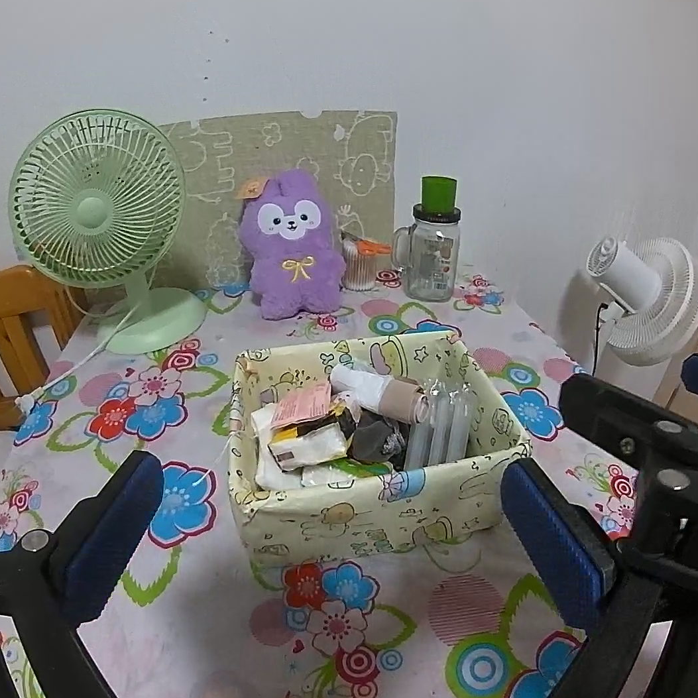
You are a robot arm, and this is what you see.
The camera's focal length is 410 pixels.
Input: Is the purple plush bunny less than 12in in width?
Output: yes
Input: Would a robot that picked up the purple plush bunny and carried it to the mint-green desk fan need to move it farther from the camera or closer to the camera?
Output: closer
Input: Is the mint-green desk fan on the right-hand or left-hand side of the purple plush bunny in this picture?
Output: left
